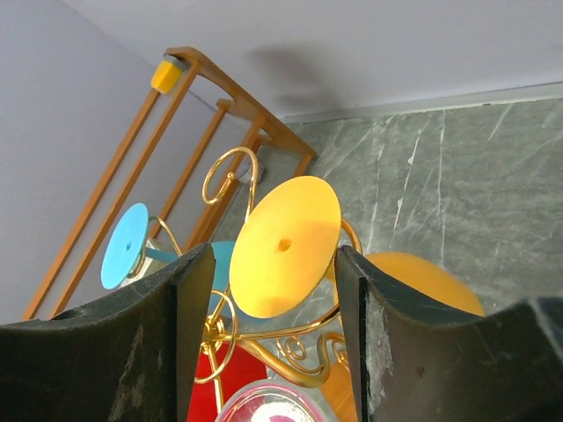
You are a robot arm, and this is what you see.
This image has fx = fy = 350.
closest to lens, the spot at (x=442, y=77) or the spot at (x=157, y=367) = spot at (x=157, y=367)
far object the spot at (x=311, y=279) vs the spot at (x=270, y=88) = spot at (x=270, y=88)
the spot at (x=441, y=115) camera range (meters) = 0.54
the spot at (x=29, y=317) distance to camera (meters) = 0.50
the spot at (x=163, y=194) z distance from camera (meters) = 0.81
Euclidean the spot at (x=29, y=317)–the spot at (x=441, y=115) (meters) = 0.70
